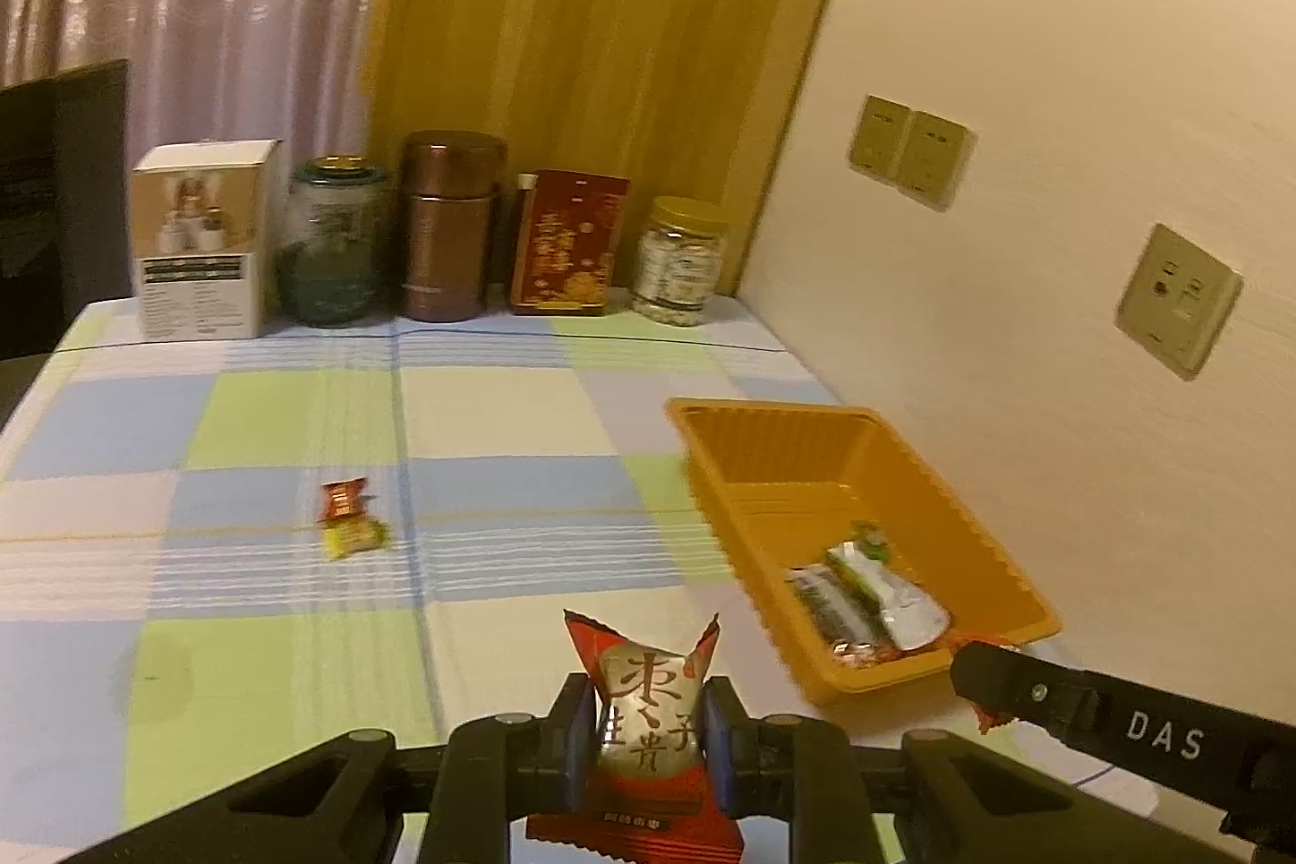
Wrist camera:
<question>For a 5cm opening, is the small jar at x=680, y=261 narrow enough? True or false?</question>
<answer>False.</answer>
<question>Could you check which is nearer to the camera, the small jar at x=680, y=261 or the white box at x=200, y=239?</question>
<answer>The white box.</answer>
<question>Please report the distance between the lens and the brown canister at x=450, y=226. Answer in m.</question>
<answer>~0.600m.</answer>
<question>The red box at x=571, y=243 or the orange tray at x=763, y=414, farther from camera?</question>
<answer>The red box.</answer>
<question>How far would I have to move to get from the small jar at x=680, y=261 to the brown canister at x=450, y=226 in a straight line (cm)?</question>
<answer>~26.2cm.</answer>
